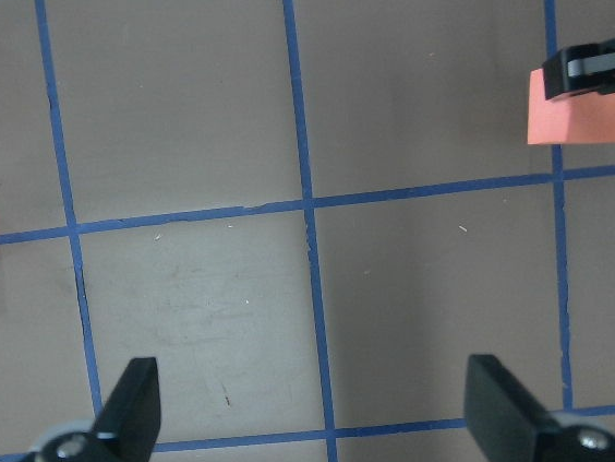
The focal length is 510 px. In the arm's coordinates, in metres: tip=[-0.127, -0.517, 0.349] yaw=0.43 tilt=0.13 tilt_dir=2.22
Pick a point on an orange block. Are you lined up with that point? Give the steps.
Orange block: at (582, 118)
Spot straight below the gripper: (305, 252)
Error right in the picture ≈ 0.203 m
Error up in the picture ≈ 0.109 m
Picture right, in the arm's axes = (cos(yaw), sin(yaw)) = (cos(0.43), sin(0.43)) = (0.909, 0.417)
Picture up, in the arm's axes = (-sin(yaw), cos(yaw)) = (-0.417, 0.909)
Move = error right × picture right + error up × picture up = 0.203 × (0.909, 0.417) + 0.109 × (-0.417, 0.909) = (0.139, 0.184) m
New position = tip + move = (-0.127, -0.517) + (0.139, 0.184) = (0.012, -0.333) m
Distance to move = √(0.139² + 0.184²) = 0.231 m
Lined up (within 0.02 m)? 0.231 ≥ 0.02, so no
